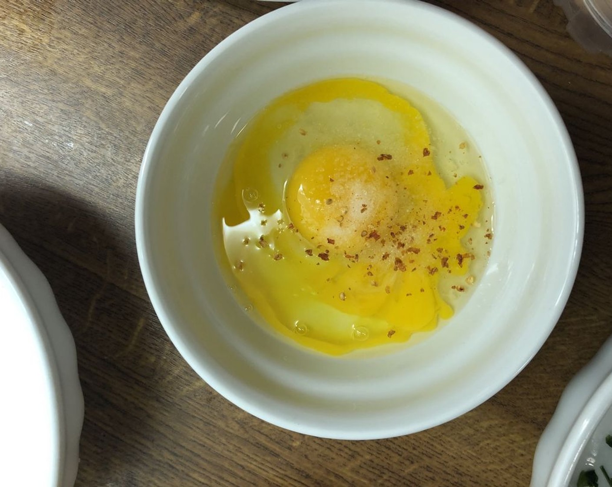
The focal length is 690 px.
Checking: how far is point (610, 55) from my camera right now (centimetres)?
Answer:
21.5
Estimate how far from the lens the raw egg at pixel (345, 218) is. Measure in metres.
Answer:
0.228
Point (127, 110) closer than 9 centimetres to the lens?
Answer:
No.
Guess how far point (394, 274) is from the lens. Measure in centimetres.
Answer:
23.2
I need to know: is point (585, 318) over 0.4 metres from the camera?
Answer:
No.
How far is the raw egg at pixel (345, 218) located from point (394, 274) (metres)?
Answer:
0.025
